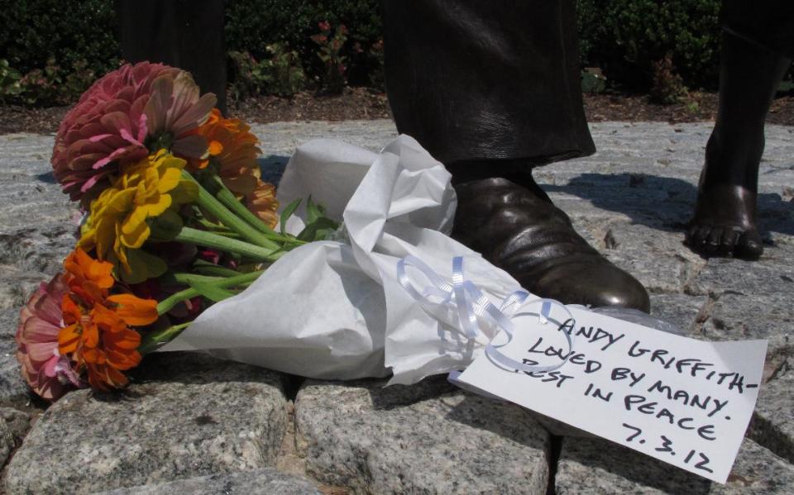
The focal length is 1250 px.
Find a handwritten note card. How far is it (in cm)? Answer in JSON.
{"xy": [633, 387], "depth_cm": 93.5}
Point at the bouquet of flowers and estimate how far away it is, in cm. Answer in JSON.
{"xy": [148, 228], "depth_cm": 95.0}
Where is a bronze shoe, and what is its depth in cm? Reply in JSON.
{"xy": [540, 245], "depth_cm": 115.5}
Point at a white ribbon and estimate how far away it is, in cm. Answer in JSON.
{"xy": [481, 310], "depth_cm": 100.4}
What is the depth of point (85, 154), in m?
0.99
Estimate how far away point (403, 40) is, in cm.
119.1
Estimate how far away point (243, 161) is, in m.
1.11
